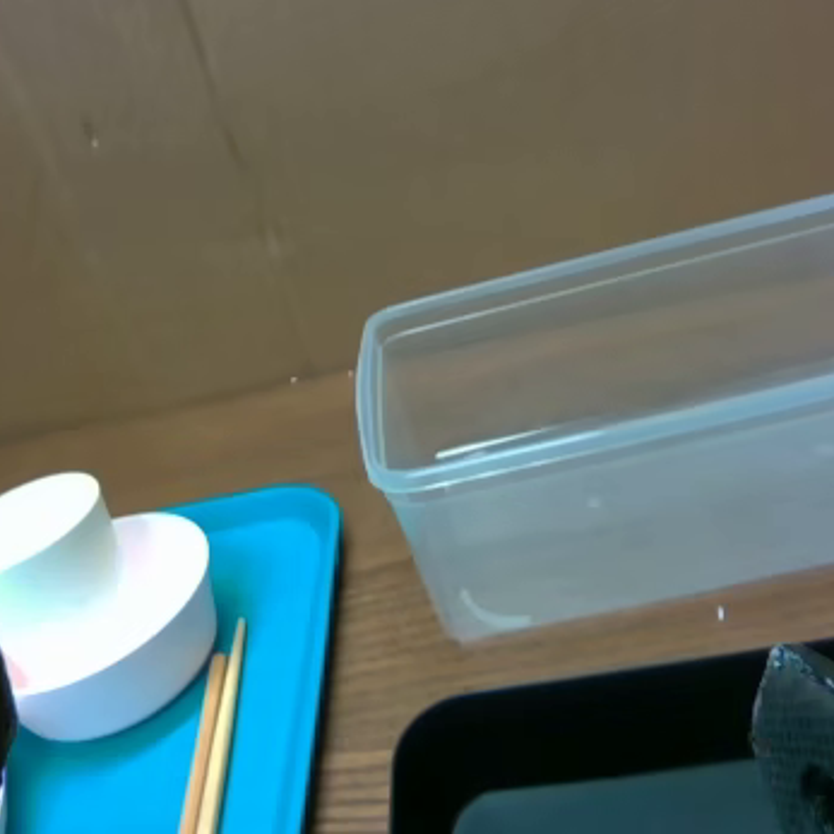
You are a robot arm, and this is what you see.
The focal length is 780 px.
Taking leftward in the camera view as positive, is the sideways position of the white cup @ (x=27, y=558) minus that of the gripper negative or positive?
positive
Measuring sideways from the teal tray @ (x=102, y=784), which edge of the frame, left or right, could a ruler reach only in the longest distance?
right
